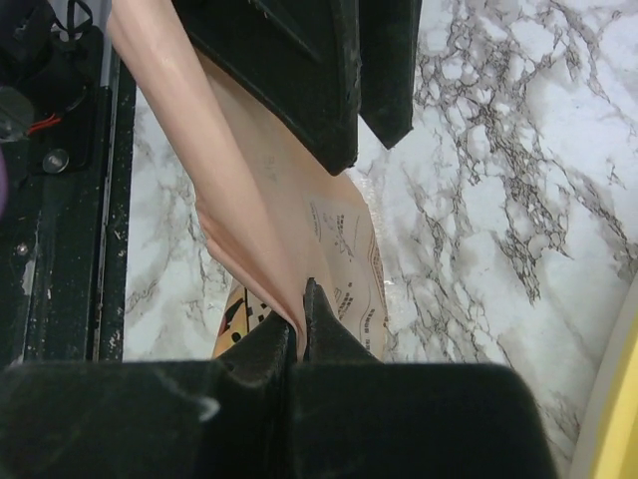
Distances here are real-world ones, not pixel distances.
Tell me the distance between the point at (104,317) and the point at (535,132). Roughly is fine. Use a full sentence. The point at (104,317) and the point at (535,132) sit about 47 cm from each other.
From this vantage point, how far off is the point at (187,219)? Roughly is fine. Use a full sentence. The estimated depth of the point at (187,219) from the camera is 40 cm.
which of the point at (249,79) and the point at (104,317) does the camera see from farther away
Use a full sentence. Checking the point at (249,79) against the point at (104,317), the farther from the camera turns out to be the point at (104,317).
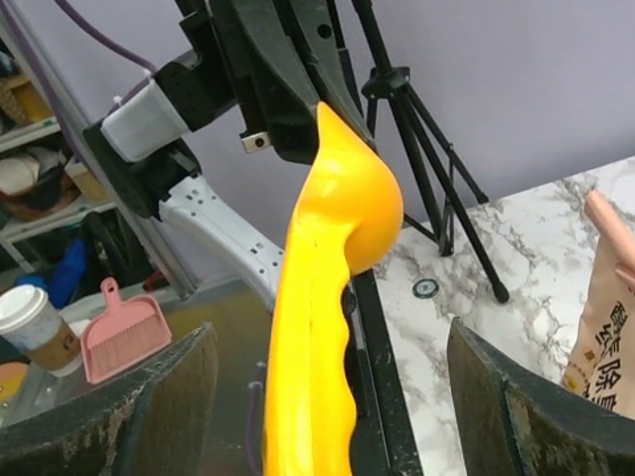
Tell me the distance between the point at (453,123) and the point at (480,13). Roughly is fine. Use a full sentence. The point at (453,123) and the point at (480,13) sit about 16 cm from each other.
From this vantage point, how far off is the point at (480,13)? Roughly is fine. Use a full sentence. The estimated depth of the point at (480,13) from the camera is 73 cm.
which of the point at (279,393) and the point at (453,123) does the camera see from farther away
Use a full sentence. Checking the point at (279,393) against the point at (453,123), the farther from the camera turns out to be the point at (453,123).
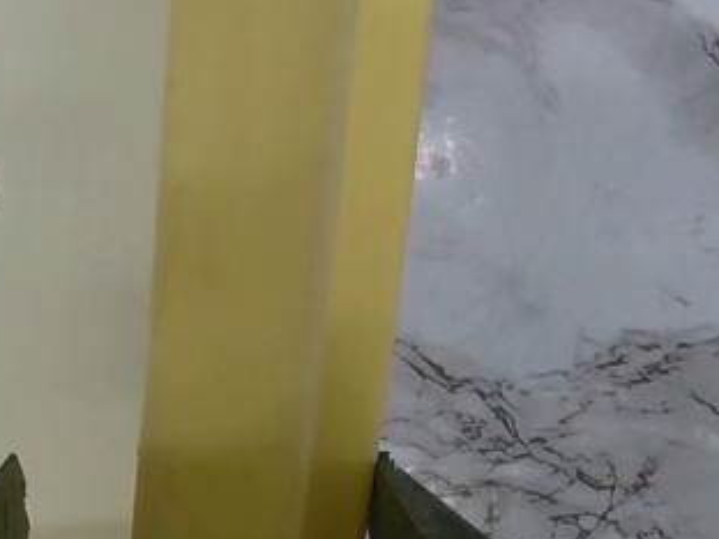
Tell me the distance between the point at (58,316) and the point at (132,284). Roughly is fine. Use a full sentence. The point at (58,316) and the point at (132,284) sit about 2 cm from each other.
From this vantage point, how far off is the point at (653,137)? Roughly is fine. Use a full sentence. The estimated depth of the point at (653,137) from the camera is 23 cm.
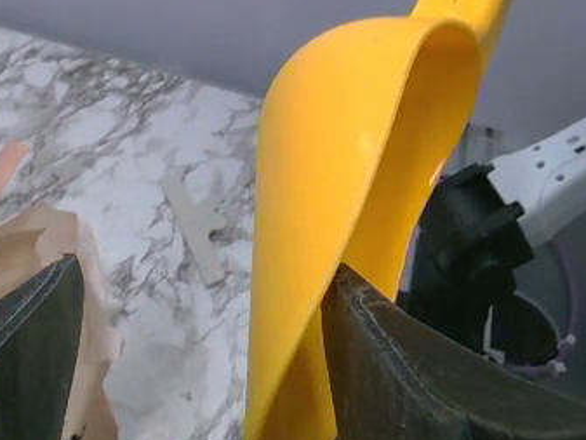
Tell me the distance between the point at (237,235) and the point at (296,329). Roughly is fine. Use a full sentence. The point at (237,235) and the point at (296,329) sit about 55 cm from each other.
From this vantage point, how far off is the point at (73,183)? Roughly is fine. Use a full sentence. The estimated depth of the point at (73,183) from the camera is 68 cm.
